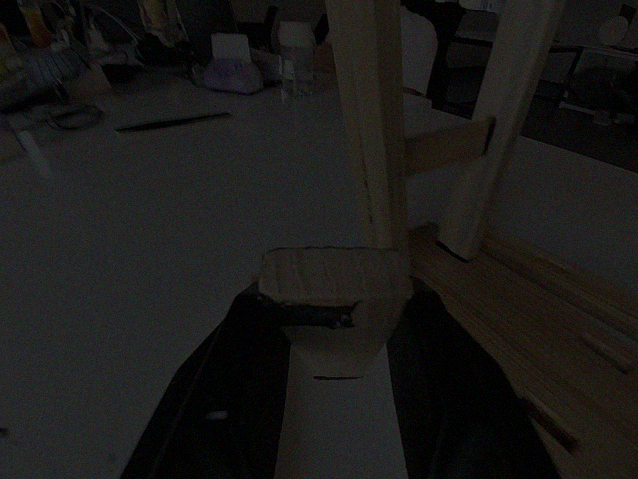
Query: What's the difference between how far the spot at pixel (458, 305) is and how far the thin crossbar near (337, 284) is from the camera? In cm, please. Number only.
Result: 17.9
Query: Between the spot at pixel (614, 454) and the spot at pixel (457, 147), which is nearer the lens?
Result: spot at pixel (614, 454)
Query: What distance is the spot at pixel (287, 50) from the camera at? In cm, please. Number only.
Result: 73.8
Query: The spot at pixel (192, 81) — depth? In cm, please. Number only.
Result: 89.2
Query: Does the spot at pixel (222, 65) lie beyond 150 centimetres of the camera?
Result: no
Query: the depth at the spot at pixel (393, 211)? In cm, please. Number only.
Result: 20.1
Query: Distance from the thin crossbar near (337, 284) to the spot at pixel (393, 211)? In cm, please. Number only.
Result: 14.6
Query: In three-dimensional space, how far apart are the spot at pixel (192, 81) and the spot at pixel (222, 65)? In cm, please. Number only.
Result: 18.4
